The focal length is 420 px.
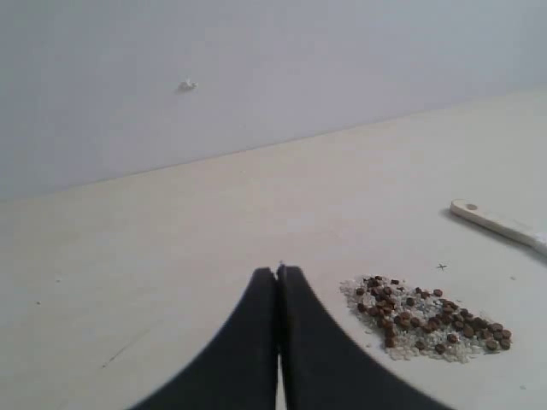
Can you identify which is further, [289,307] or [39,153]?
[39,153]

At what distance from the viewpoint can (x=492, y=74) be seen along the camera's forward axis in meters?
0.866

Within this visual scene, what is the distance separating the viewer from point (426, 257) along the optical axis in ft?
1.468

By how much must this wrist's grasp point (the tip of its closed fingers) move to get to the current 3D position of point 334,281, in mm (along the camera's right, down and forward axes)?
(61, 64, 302)

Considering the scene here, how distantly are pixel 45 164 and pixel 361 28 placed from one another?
52.7 centimetres

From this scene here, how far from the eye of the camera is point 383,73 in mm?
757

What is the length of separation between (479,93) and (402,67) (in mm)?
218

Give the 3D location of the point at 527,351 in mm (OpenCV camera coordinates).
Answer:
(204, 132, 339)

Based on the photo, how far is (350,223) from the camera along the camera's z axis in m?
0.509

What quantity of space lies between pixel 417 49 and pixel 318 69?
0.201 m

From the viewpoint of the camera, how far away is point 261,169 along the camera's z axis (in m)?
0.650

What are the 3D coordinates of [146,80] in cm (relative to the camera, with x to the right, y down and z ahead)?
(-17.8, -14.9, 59.9)

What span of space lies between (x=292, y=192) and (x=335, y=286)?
0.193 m

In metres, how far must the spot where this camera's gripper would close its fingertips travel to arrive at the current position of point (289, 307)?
0.028

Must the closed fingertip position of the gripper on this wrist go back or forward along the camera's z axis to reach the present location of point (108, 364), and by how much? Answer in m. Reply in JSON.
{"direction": "forward", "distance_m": 0.231}

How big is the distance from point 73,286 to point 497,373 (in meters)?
0.396

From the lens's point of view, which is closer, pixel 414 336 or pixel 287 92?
pixel 414 336

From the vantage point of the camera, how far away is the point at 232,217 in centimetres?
53.5

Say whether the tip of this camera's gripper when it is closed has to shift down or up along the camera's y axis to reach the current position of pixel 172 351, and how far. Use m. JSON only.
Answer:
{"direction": "down", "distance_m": 0.108}

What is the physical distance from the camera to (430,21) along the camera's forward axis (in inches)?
29.33

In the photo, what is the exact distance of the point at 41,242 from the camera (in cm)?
51.0

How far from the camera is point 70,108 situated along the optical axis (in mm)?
576

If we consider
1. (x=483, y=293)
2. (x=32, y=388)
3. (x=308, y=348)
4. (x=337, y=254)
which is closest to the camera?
(x=308, y=348)

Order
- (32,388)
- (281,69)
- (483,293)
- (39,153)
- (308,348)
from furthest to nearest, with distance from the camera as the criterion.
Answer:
1. (281,69)
2. (39,153)
3. (483,293)
4. (32,388)
5. (308,348)

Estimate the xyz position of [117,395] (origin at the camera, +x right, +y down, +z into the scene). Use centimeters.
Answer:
(-11.8, 16.0, 32.6)

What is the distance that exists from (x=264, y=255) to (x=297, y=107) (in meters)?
0.334
